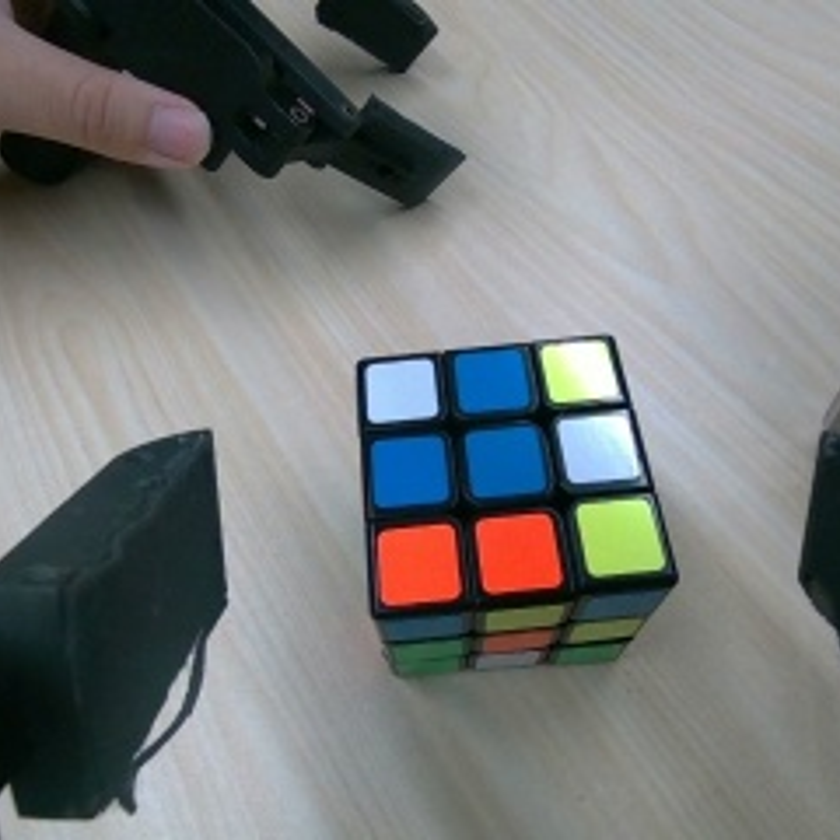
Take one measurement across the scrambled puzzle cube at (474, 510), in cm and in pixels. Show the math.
Physical size ~ 5.4 cm
Edges: (370, 521), (652, 493)
Size in the image = sqrt((652 - 370)**2 + (521 - 493)**2) = 283 px
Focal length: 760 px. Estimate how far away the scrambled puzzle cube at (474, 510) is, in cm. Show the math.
Depth = focal length * physical size / size in the image = 760 * 5.4 / 283 = 14.5 cm
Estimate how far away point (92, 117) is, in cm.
19.3
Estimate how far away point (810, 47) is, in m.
0.301
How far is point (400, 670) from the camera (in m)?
0.176
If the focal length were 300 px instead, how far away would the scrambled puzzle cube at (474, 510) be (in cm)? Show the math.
Depth = focal length * physical size / size in the image = 300 * 5.4 / 283 = 5.7 cm
